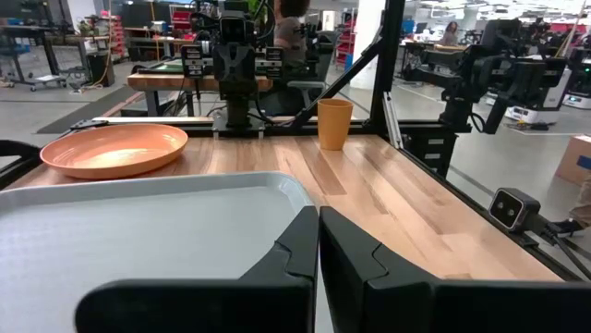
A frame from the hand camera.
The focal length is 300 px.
Estimate the camera's range to the surface at (20, 117). Measure in metres. 3.543
Are the camera and the surface at (308, 61) separated by more than 0.24 m? Yep
Say which is nearer to the lens: the surface at (269, 89) or the surface at (33, 99). surface at (269, 89)
Of the surface at (142, 252) and the surface at (152, 183), which is a longer way from the camera? surface at (152, 183)
What's the depth of the surface at (232, 195) in this frame? Measure in metres. 0.474
Measure the straight-line distance from the surface at (33, 99) to the surface at (308, 61). Measure in metres. 5.366
How far are the surface at (152, 183) and the surface at (232, 195) from each other? Measure in metres. 0.123
